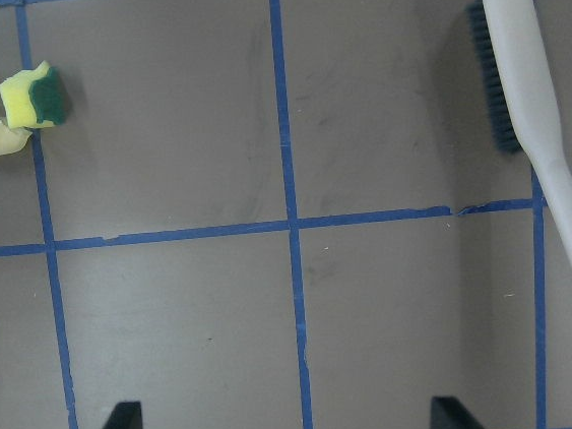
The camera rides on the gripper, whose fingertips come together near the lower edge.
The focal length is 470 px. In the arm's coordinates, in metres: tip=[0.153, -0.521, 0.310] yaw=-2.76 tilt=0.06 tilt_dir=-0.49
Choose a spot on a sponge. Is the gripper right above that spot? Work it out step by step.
Sponge: pixel (34, 94)
Where the gripper would land: (273, 281)
Gap right in the picture ≈ -0.207 m
Gap up in the picture ≈ 0.174 m
Picture right, in the arm's axes = (cos(yaw), sin(yaw)) = (cos(-2.76), sin(-2.76)) = (-0.928, -0.372)
Picture up, in the arm's axes = (-sin(yaw), cos(yaw)) = (0.372, -0.928)
Move = gap right * picture right + gap up * picture up = -0.207 * (-0.928, -0.372) + 0.174 * (0.372, -0.928) = (0.257, -0.084) m
Target = tip + move = (0.153, -0.521) + (0.257, -0.084) = (0.410, -0.605) m
Distance to move = sqrt(0.257^2 + (-0.084)^2) = 0.270 m
Lined up (within 0.02 m)? 0.270 >= 0.02, so no
